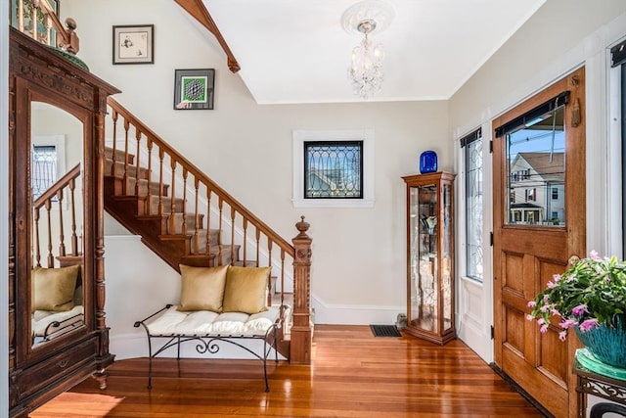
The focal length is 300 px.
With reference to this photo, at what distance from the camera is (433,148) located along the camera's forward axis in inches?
137

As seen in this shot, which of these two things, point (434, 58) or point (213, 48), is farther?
point (213, 48)

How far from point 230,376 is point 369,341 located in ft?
4.52

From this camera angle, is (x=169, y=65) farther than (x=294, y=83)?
Yes

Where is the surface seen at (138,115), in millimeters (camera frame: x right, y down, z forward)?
(-2133, -1147, 3689)

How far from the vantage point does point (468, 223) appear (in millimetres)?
3113

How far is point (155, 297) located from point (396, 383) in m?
2.18

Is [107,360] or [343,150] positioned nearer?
[107,360]

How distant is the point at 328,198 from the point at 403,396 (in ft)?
6.88

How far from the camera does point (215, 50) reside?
3.63 metres

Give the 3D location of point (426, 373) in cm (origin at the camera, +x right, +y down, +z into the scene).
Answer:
(93, 134, 246)

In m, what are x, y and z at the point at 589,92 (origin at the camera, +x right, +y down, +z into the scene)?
(1.46, -0.61, 1.59)

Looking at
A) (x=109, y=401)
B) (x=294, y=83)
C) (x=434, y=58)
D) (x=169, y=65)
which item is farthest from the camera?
(x=169, y=65)

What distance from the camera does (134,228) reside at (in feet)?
9.04

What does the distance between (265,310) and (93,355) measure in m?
1.24

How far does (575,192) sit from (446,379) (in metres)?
1.64

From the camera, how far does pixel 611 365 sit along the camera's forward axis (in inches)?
44.9

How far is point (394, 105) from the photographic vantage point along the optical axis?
3.50m

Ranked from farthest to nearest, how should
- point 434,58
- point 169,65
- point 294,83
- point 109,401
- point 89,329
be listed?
point 169,65 → point 294,83 → point 434,58 → point 109,401 → point 89,329

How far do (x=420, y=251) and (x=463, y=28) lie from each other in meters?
2.05

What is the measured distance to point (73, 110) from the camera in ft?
5.24

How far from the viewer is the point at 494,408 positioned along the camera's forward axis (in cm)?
202

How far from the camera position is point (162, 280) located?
2.74m
